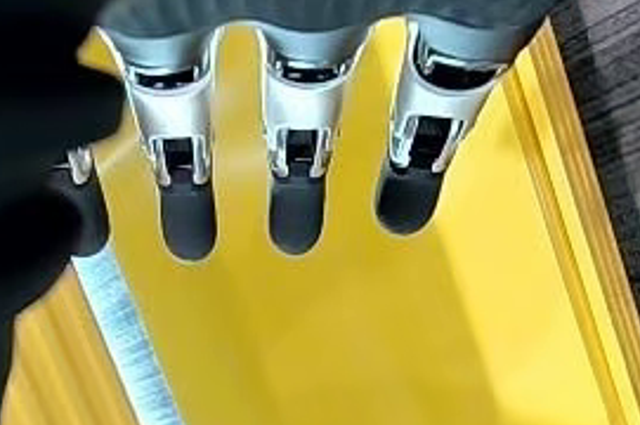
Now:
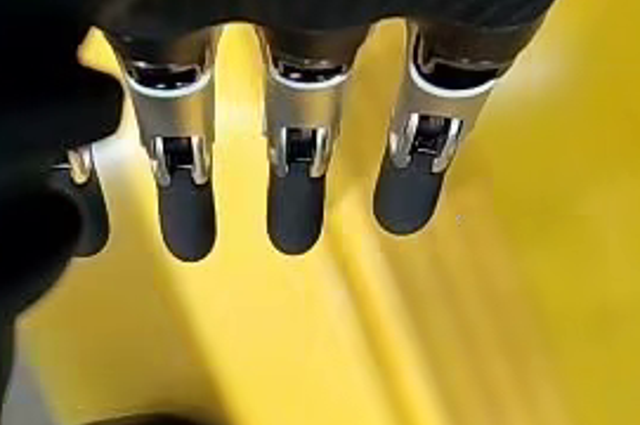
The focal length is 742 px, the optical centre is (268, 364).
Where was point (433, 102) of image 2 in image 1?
on the gripper
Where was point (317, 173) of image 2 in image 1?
on the gripper
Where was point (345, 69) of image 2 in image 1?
on the gripper
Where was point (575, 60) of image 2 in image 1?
hidden
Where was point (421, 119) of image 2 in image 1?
on the gripper
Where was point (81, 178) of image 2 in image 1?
on the gripper
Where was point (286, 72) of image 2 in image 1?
on the gripper
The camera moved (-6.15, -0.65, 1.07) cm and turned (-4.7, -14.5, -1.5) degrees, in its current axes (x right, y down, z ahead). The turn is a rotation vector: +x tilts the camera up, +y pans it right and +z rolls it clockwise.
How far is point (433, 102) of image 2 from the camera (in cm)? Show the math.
Same point in image 1: it moves with the camera, so can't triangulate
Estimated depth: about 12.2 cm
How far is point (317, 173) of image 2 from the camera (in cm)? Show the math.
Same point in image 1: it moves with the camera, so can't triangulate
Estimated depth: about 14.8 cm
